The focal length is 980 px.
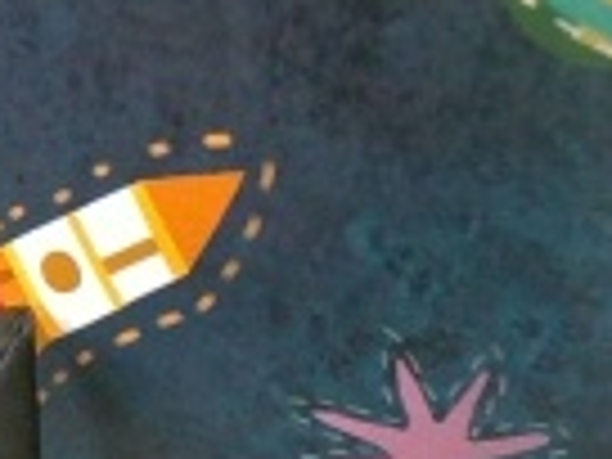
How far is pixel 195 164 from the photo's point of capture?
84 millimetres

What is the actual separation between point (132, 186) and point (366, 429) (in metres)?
0.030

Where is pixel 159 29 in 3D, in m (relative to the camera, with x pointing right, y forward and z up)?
(-0.012, 0.081, 0.016)

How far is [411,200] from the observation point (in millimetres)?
79

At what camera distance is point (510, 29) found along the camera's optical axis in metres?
0.073

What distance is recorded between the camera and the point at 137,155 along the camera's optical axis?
3.37 inches

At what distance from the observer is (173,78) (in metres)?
0.082

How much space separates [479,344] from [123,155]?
0.035 m

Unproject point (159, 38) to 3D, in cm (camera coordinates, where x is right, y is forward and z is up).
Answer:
(-1.2, 8.2, 1.6)

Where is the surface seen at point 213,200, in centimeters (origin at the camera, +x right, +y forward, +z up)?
(-0.8, 8.5, 0.2)

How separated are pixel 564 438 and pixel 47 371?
50 millimetres

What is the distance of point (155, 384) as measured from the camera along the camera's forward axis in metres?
0.093

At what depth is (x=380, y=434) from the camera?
0.284 ft

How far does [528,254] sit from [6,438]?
4.7 centimetres

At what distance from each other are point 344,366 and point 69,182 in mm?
30

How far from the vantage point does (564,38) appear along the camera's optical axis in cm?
7.2

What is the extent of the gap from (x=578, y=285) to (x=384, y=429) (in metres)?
0.021

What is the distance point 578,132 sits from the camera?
0.241 feet
